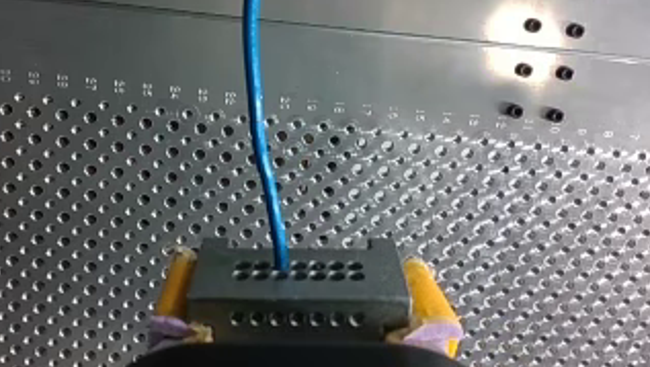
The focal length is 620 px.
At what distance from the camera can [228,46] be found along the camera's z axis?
1.434ft

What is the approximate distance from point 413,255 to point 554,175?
0.123m

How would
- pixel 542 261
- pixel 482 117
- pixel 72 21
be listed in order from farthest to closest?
pixel 542 261
pixel 482 117
pixel 72 21

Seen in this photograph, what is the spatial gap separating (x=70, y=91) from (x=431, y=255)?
302mm

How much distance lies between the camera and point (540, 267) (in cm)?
50.8

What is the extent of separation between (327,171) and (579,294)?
23.3 centimetres

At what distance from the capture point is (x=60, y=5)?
0.420 metres

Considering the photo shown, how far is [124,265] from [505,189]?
30.5 cm

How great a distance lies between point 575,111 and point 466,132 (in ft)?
0.263

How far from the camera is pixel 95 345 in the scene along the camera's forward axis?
504mm

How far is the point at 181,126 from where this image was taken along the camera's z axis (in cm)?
45.2

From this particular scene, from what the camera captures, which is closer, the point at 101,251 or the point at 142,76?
the point at 142,76

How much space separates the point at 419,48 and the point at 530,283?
8.44 inches

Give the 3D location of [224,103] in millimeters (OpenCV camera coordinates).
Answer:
(-74, -59, 450)

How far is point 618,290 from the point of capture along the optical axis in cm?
52.2

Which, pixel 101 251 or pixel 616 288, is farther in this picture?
pixel 616 288

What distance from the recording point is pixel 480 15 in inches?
17.40

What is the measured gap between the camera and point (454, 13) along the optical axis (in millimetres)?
440

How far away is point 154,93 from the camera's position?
1.456ft

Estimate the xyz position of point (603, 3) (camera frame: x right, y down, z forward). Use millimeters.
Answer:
(194, -126, 445)

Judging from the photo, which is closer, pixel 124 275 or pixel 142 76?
pixel 142 76

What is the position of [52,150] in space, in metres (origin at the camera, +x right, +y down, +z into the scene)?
(-0.204, -0.025, 0.452)

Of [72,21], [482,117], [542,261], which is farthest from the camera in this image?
[542,261]
